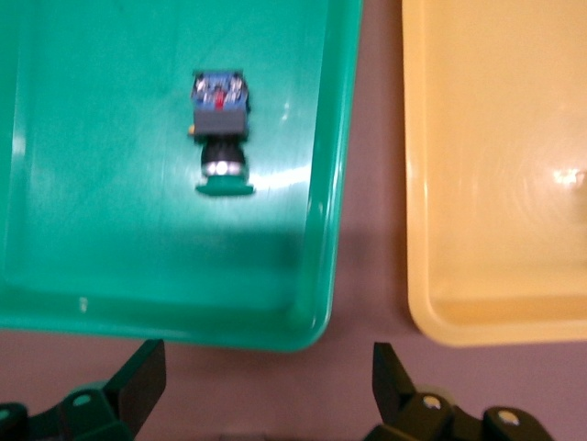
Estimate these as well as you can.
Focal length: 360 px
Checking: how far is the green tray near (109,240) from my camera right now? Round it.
25 cm
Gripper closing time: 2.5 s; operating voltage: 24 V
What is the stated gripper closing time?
The stated gripper closing time is 2.5 s.
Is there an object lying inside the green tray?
Yes, there is an object lying inside the green tray.
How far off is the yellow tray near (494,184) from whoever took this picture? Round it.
27 cm
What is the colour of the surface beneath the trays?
The surface beneath the trays is a dull pinkish brown.
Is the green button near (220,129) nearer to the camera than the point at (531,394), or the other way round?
The green button near (220,129)
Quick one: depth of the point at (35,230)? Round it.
25 cm
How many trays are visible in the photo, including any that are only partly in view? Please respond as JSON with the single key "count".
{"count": 2}
